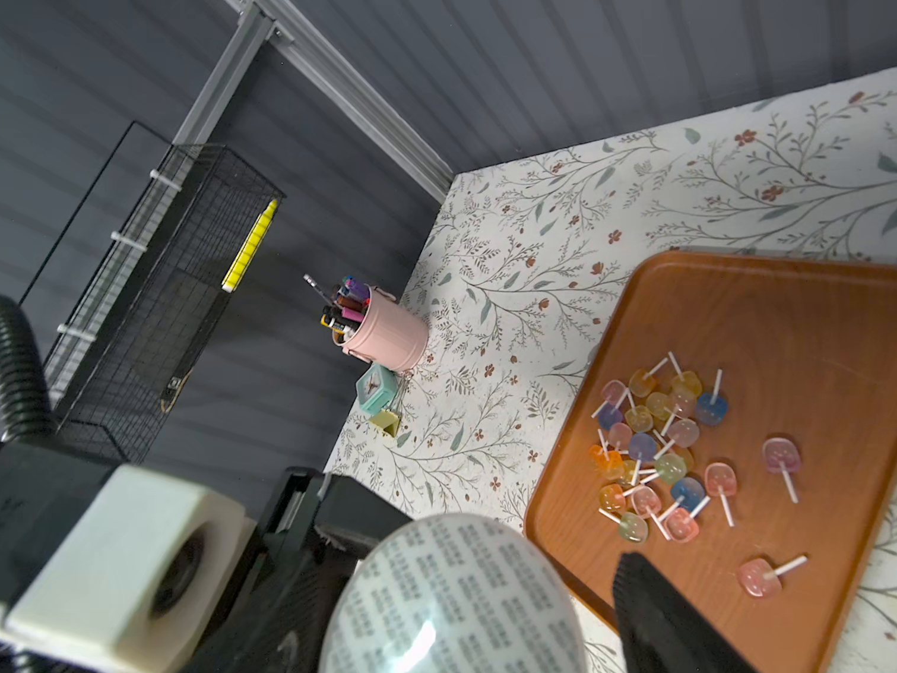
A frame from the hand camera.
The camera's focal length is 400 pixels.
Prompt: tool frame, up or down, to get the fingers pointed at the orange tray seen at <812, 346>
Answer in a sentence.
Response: The gripper should go down.

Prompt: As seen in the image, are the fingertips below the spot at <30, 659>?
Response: No.

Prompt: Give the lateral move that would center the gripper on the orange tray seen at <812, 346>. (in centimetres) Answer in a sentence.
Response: That's 24.8 centimetres to the right.

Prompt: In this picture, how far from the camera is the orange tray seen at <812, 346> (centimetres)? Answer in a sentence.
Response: That's 29.1 centimetres.

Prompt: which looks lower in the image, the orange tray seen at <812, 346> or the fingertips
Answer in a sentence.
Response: The fingertips are lower in the image.

